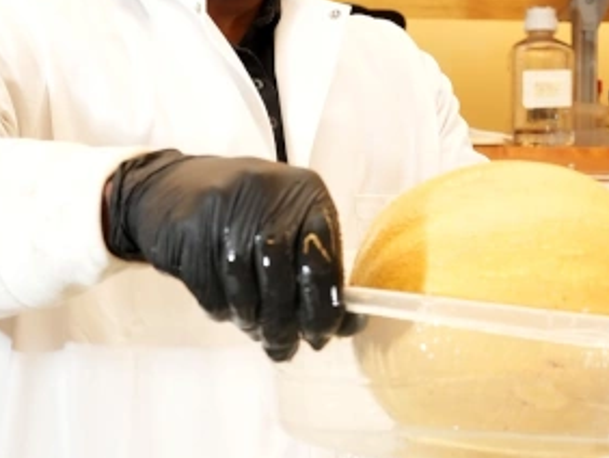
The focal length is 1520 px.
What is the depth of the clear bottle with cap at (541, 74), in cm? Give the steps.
Endpoints: (542, 6), (541, 143)
True size ≈ 28.2 cm
Size in pixels = √((542 - 541)² + (143 - 6)²) = 137 px
Distance = focal length × true size / size in pixels = 1520 × 28.2 / 137 = 312.9 cm
